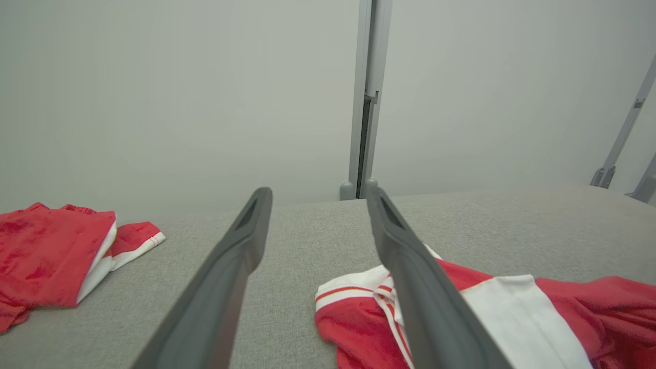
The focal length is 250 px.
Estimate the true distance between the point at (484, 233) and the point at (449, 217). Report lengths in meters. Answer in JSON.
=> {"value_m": 0.05}
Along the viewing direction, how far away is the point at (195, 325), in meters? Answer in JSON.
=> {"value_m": 0.06}
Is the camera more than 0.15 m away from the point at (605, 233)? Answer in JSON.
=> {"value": true}
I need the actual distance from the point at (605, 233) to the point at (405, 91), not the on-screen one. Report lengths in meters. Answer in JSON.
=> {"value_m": 0.51}
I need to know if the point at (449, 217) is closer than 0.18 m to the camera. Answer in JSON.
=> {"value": false}
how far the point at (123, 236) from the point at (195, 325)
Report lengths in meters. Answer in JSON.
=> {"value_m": 0.35}
